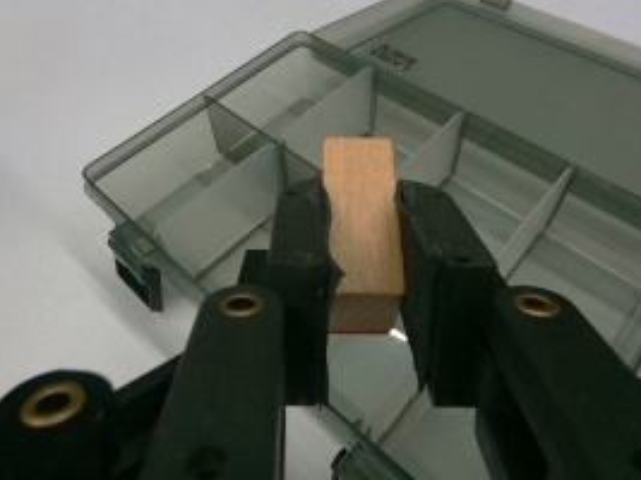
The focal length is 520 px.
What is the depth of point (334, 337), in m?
0.200
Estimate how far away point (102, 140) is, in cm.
27.9
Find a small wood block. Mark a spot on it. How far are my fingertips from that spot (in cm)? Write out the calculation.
Where the fingertips would meet: pixel (357, 221), depth ≈ 11.2 cm
Small wood block: pixel (363, 243), depth ≈ 8.8 cm
Ahead = object depth − fingertip depth = 8.8 − 11.2 = -2.4 cm
Right of the fingertips ≈ -0.1 cm
Down from the fingertips ≈ 0.2 cm
Straight-line distance = √(ahead² + right² + down²) = √((-2.4)² + (-0.1)² + 0.2²) = 2.4 cm
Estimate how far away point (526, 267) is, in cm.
21.6
